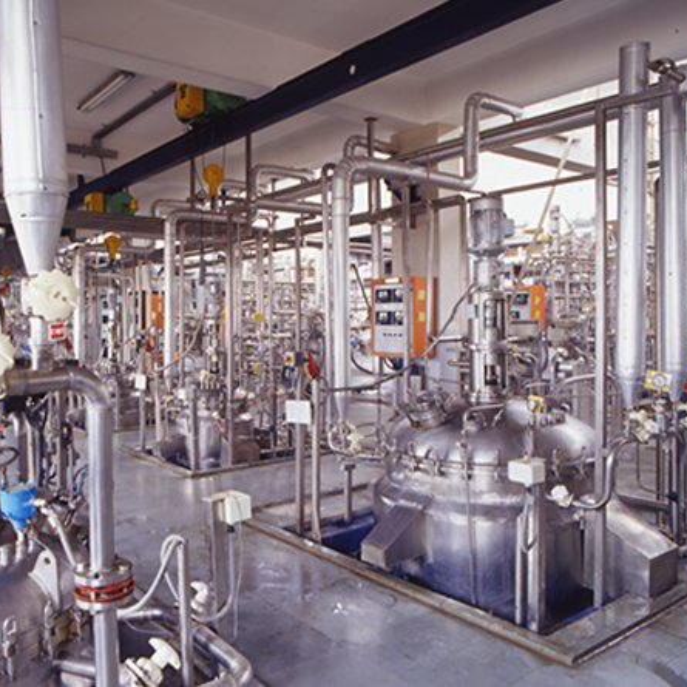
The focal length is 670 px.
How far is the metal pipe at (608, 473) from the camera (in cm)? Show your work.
Edge pixels: (634, 438), (582, 509)
Actual size: about 42.9 cm
Apparent size = sqrt((634 - 582)^2 + (509 - 438)^2) = 88 px
Distance from the camera = focal length * actual size / apparent size = 670 * 42.9 / 88 = 326.6 cm
